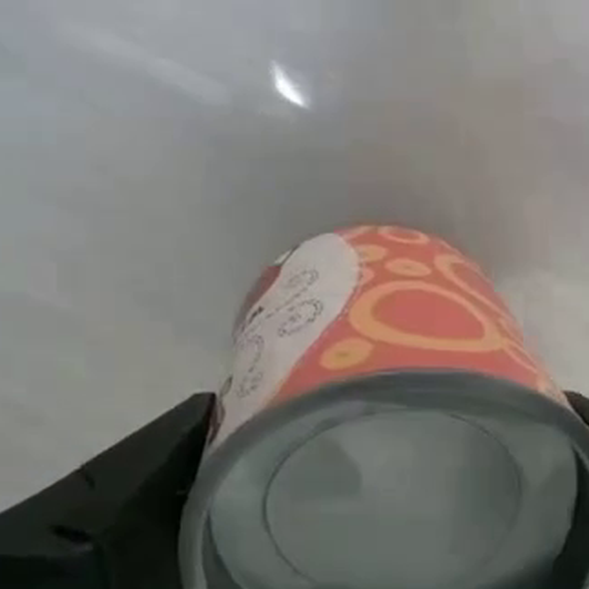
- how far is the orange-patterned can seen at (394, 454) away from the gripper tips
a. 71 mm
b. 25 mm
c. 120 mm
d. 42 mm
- b
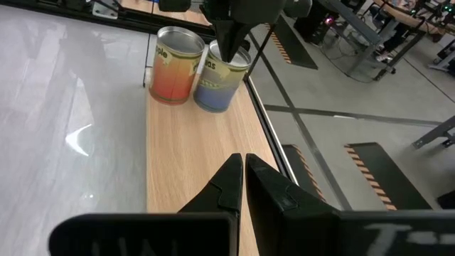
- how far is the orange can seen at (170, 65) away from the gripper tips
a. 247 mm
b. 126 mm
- a
